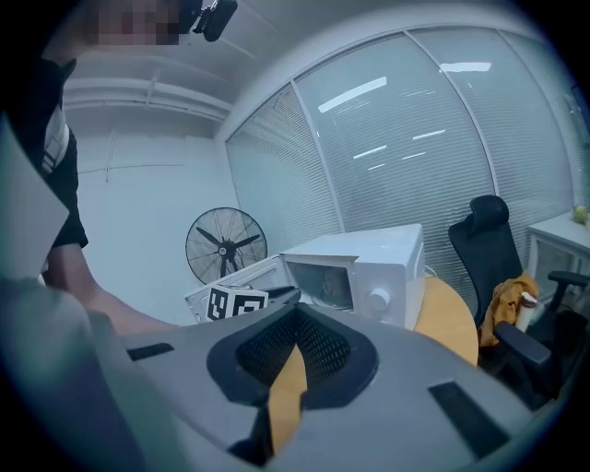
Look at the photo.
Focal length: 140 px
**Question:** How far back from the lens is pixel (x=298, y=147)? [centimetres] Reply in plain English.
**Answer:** I'd say 101.6 cm.

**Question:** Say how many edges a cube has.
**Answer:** A cube has 12 edges.

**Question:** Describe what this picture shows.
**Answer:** A fisheye view from a gripper shows a white microwave on a round wooden table, with a fan, an office chair, glass partitions with blinds and a person standing at the left.

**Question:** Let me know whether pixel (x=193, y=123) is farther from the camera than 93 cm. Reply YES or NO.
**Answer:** YES

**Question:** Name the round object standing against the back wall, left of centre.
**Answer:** A black fan

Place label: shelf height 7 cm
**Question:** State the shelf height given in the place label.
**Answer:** 7 cm

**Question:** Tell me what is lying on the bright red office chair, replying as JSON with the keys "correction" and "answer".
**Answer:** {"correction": "The office chair is black, not bright red.", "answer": "an orange-brown cloth or garment"}

